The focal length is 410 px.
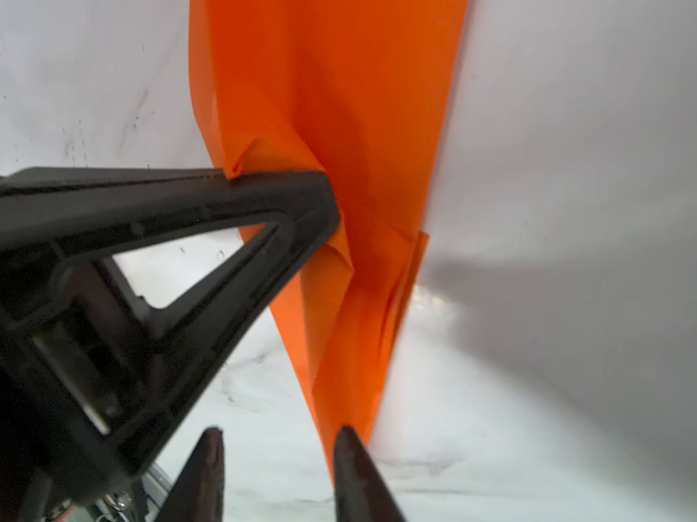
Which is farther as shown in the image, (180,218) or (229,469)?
(229,469)

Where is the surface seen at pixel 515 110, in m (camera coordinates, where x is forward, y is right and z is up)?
(0.089, 0.033, 0.029)

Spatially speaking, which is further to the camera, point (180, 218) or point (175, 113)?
point (175, 113)

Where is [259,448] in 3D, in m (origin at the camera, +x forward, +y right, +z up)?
(0.194, -0.043, -0.080)

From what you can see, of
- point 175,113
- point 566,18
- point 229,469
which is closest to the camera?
point 566,18

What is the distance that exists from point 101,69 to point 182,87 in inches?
2.67

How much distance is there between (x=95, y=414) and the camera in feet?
0.275

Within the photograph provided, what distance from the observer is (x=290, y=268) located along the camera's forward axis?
10.3 centimetres

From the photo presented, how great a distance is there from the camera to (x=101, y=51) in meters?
0.171

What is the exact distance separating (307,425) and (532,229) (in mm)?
112

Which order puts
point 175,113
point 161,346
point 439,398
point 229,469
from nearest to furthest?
point 161,346
point 439,398
point 175,113
point 229,469

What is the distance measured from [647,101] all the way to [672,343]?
0.042m

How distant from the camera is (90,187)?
0.084 m

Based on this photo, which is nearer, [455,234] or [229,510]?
[455,234]

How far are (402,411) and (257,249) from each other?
68 millimetres

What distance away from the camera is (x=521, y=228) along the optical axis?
9.7 centimetres

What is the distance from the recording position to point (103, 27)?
165 mm

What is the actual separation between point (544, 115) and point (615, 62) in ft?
0.042

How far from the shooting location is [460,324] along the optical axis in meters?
0.114

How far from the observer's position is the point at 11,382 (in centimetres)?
7.2

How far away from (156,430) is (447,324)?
0.077m

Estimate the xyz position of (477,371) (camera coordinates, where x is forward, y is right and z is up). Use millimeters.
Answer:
(116, 31, -26)

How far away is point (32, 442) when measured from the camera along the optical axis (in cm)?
8.0
